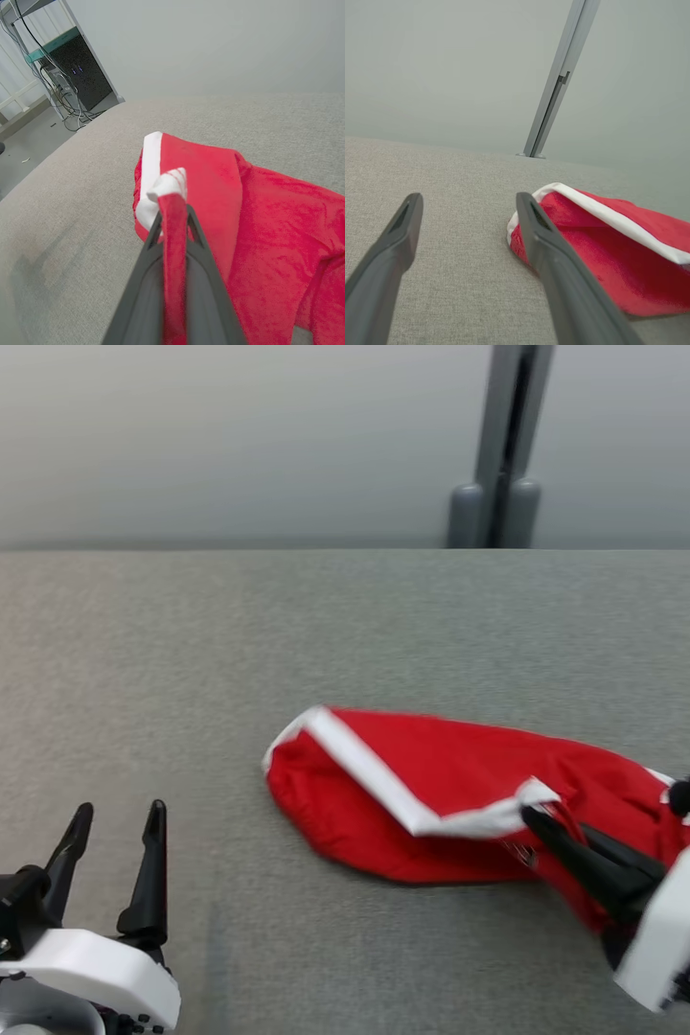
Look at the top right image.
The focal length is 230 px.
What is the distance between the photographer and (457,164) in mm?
383

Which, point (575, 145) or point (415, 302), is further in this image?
point (575, 145)

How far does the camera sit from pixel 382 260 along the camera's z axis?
63 mm

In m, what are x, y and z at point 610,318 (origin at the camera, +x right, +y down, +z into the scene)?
(0.023, 0.035, 0.059)

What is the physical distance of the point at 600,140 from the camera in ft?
2.80

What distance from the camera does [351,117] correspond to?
1.945ft

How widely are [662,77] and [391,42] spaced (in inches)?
30.16

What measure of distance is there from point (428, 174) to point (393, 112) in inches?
15.95

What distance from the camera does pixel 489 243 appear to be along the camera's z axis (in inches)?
9.92

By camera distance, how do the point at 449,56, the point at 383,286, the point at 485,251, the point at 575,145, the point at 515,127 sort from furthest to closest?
1. the point at 575,145
2. the point at 515,127
3. the point at 449,56
4. the point at 485,251
5. the point at 383,286

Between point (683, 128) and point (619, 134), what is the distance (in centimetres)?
22.6

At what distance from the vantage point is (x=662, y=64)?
74.9 centimetres

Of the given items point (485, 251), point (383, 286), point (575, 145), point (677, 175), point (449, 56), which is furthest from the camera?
point (677, 175)

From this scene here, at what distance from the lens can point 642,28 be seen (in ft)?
2.25

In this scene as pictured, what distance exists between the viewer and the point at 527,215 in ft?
0.30

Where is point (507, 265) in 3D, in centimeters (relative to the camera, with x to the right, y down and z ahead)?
(-1.0, 9.4, 23.5)

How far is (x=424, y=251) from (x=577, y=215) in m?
0.15

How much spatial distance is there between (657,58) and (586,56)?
0.696 feet

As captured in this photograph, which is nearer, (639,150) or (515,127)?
(515,127)

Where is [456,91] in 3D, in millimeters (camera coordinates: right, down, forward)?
(-169, -225, 637)

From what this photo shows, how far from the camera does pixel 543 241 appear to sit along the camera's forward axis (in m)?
0.08

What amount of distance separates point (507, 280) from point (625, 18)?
72.4cm

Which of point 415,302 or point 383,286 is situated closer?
point 383,286
